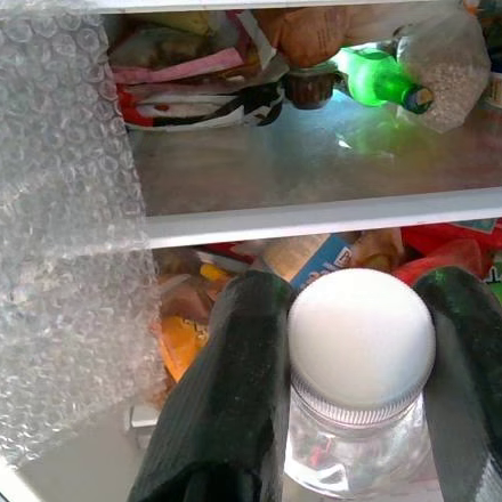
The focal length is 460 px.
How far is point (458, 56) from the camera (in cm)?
49.4
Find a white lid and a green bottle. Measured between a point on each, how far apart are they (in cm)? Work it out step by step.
White lid: pixel (361, 330), depth ≈ 8.4 cm
Green bottle: pixel (374, 79), depth ≈ 54.3 cm
Offset across the image ≈ 24.7 cm
Depth offset = 54.3 - 8.4 = 45.9 cm
Distance = √(offset across the image² + depth offset²) = √(24.7² + 45.9²) = 52.1 cm
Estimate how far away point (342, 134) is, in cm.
50.4
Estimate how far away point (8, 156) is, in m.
0.216
